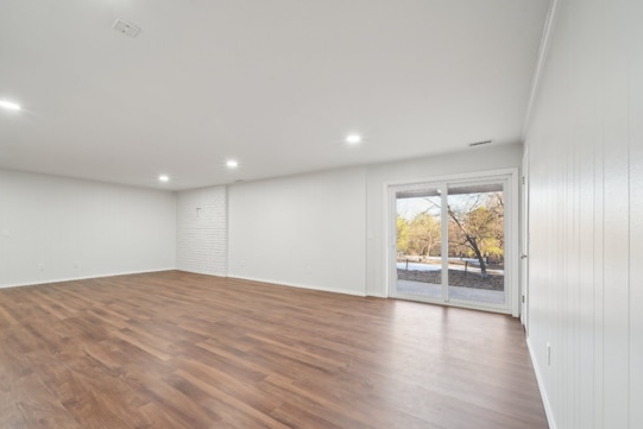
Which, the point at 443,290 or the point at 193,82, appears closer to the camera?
the point at 193,82

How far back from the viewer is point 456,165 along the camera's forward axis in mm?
4745

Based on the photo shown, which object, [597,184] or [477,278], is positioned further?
[477,278]

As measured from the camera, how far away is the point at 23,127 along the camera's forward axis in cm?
327

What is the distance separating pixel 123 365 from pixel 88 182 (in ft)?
21.1

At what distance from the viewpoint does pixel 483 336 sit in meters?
3.28

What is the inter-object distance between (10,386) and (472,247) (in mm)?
5609

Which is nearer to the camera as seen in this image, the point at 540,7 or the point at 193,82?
the point at 540,7

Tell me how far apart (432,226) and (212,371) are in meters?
4.09

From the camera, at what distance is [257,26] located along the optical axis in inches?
71.8

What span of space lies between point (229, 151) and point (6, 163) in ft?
15.0

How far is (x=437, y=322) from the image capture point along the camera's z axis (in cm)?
378

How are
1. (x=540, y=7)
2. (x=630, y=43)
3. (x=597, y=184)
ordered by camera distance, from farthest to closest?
(x=540, y=7), (x=597, y=184), (x=630, y=43)

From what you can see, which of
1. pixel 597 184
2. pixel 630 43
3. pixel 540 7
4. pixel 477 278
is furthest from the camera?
pixel 477 278

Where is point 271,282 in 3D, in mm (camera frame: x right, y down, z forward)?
(-1230, 1650, 6497)

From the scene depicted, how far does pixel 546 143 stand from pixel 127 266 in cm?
900

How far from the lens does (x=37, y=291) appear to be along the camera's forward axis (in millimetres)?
4953

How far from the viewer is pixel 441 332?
3.41 metres

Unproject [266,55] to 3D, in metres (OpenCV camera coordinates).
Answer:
(-0.42, -1.18, 2.11)

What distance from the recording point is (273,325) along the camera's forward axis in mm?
3503

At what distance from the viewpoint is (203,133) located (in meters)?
3.67

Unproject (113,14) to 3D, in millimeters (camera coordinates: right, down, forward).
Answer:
(-1274, -1208, 1657)

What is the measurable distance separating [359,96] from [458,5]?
114cm
